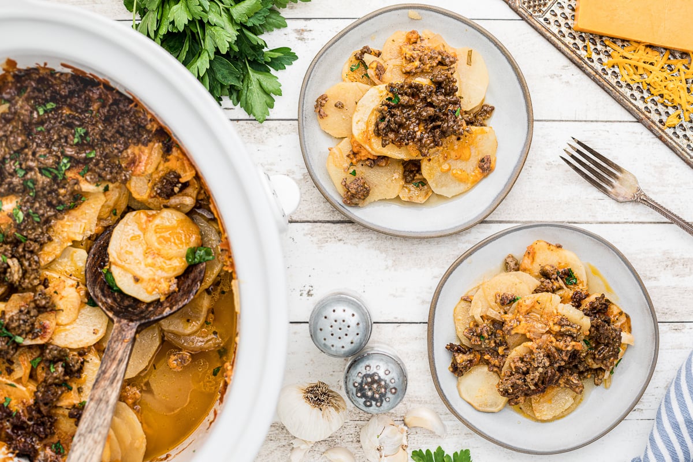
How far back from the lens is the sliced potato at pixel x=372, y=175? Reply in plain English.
63.1 centimeters from the camera.

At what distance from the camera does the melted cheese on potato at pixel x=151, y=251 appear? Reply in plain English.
That's 52.2 centimeters.

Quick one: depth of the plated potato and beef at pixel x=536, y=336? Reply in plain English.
The depth is 61.9 centimeters.

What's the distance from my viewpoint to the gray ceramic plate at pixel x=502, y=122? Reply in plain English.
I'd say 64.4 centimeters.

